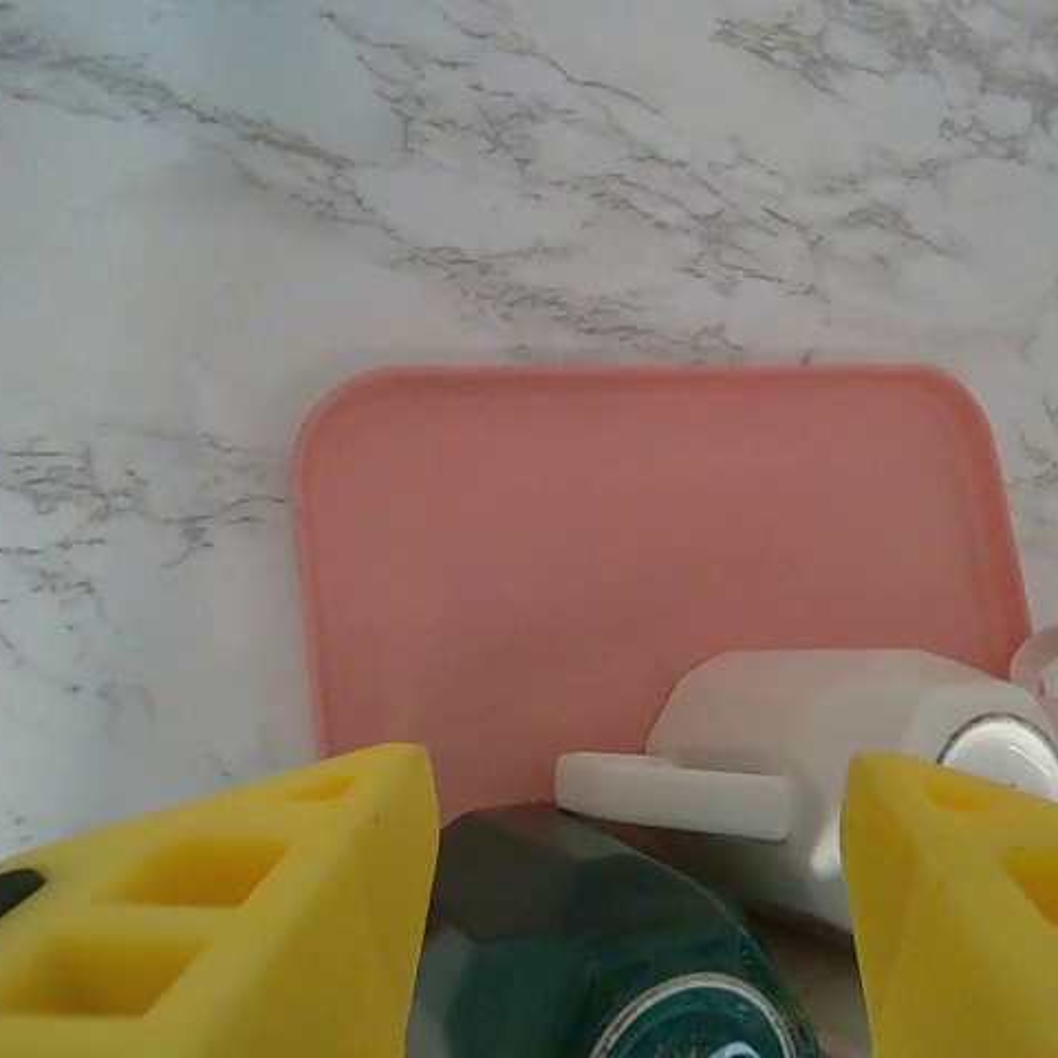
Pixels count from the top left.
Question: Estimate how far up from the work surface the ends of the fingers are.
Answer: approximately 17.7 centimeters

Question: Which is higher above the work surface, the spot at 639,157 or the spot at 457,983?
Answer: the spot at 457,983

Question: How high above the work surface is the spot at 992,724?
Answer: approximately 11.3 centimeters

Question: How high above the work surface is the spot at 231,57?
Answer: approximately 0.0 centimeters

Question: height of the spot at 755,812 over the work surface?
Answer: approximately 8.2 centimeters

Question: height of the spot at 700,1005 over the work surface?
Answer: approximately 11.6 centimeters

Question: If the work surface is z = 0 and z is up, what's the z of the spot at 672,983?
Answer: approximately 11.5 centimeters

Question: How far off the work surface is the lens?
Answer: approximately 26.8 centimeters

